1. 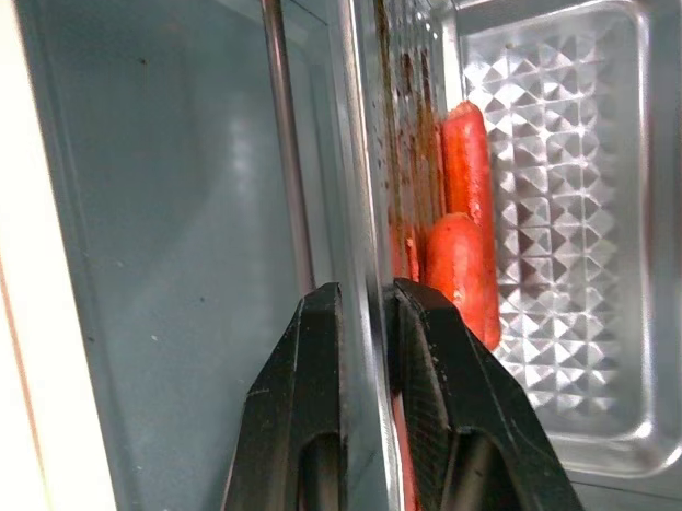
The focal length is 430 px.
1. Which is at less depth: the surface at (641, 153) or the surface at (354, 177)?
surface at (354, 177)
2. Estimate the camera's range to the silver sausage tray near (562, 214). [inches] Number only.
8.7
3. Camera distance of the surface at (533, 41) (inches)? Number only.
8.6
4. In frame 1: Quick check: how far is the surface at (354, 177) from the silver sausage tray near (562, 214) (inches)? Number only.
6.7
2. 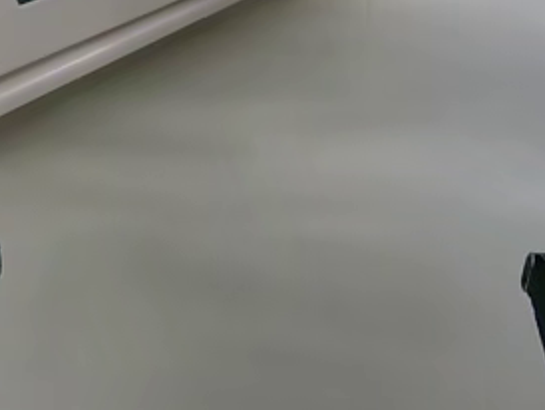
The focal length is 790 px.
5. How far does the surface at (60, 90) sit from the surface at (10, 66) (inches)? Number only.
2.2
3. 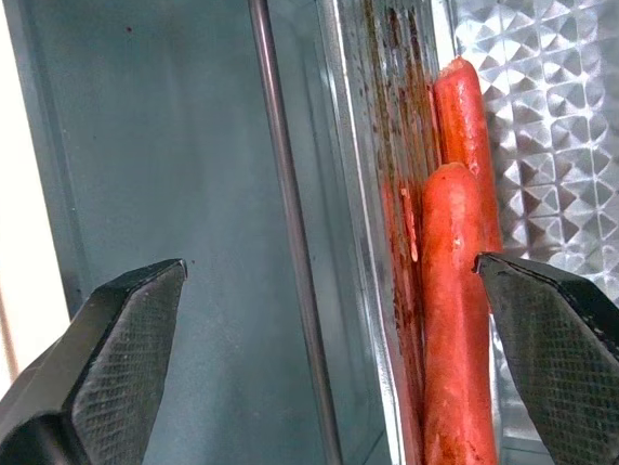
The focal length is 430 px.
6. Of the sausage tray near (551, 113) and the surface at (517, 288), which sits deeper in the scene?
sausage tray near (551, 113)
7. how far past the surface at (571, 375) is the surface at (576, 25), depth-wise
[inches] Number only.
4.8
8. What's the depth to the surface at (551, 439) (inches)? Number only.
2.9
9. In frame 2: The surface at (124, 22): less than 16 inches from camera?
yes
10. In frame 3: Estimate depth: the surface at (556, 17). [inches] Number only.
7.6
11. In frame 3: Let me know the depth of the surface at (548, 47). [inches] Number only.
7.8
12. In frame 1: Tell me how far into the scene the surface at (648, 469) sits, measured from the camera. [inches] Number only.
8.0
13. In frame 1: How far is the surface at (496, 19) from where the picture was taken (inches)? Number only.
8.6
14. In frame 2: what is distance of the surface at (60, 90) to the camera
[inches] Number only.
10.3
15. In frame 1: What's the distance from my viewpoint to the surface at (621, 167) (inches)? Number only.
8.2
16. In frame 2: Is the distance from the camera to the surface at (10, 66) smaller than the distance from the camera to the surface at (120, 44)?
yes
